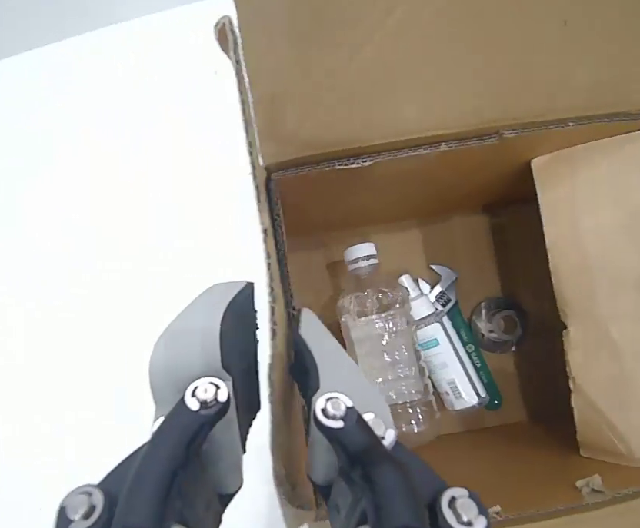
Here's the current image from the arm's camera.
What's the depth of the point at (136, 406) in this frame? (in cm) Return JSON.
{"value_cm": 31.0}
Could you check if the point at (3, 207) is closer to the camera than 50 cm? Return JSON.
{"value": true}
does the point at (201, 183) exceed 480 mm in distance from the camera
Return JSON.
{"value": false}
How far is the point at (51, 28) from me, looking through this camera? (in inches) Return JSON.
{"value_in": 13.2}
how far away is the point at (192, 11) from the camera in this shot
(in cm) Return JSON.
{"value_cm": 34.4}
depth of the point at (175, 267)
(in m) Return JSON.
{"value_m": 0.324}
